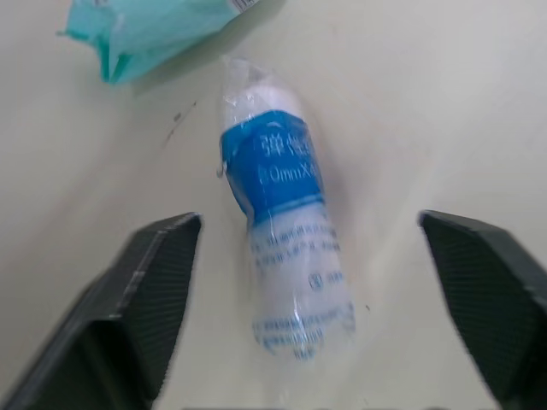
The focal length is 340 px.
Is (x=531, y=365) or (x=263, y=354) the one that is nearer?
(x=531, y=365)

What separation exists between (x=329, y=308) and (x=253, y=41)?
11.6 cm

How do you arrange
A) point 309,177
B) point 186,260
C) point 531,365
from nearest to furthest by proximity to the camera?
point 531,365 < point 186,260 < point 309,177

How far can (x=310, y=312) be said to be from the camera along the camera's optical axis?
9.9cm

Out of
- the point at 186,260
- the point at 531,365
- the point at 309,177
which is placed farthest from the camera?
the point at 309,177

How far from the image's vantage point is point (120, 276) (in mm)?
63

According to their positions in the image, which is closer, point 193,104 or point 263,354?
point 263,354

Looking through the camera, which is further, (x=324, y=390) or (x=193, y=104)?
(x=193, y=104)

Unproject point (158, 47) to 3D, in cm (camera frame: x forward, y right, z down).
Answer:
(14.0, -4.9, -6.7)

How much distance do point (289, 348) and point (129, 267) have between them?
5.6cm

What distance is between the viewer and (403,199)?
12.4cm

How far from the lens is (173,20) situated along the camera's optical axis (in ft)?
0.451

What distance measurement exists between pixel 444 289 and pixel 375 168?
5.6 centimetres

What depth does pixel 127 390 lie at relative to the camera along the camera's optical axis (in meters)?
0.062

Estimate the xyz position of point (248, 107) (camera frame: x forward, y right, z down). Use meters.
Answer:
(0.121, -0.010, -0.035)

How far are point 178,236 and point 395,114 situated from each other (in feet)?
0.324

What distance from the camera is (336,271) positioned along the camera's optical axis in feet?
0.347

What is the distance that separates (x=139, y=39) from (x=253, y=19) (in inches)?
1.99

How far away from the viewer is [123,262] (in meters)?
0.066

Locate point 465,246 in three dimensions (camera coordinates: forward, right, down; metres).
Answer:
(0.078, 0.045, 0.010)

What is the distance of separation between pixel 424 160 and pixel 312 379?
8.9 centimetres

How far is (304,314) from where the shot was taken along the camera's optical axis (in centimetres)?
9.9

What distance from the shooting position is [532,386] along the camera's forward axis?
2.40 inches
